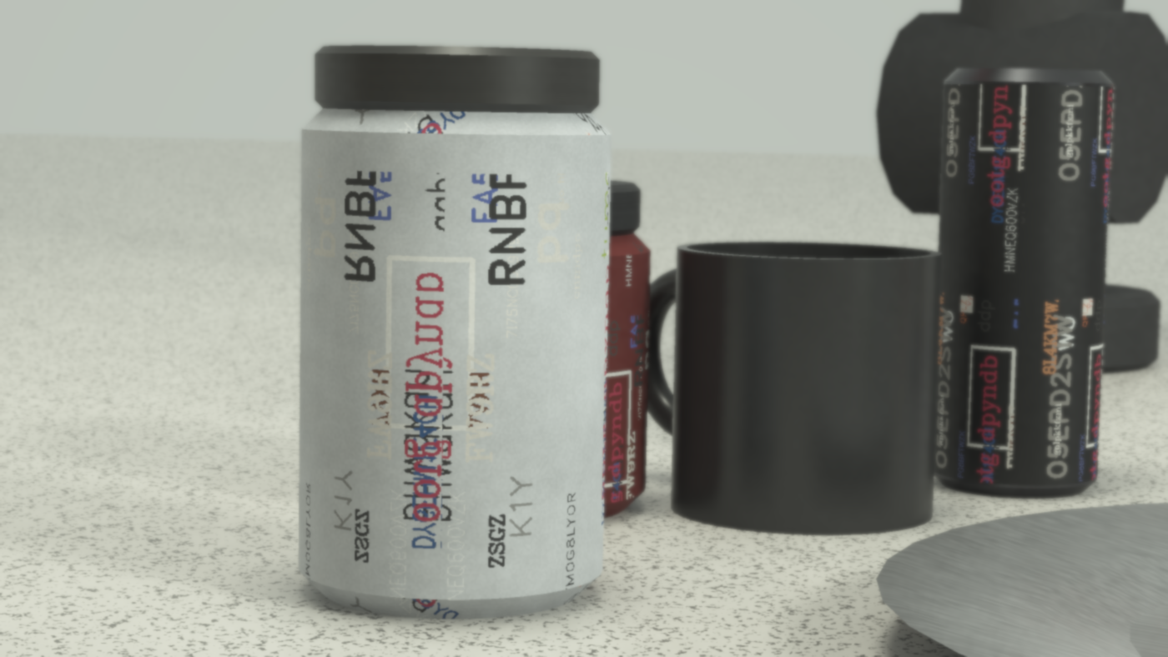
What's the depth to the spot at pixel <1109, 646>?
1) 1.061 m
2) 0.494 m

2

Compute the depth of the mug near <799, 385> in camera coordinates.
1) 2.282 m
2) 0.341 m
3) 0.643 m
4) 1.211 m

3

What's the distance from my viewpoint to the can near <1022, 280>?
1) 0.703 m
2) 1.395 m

1

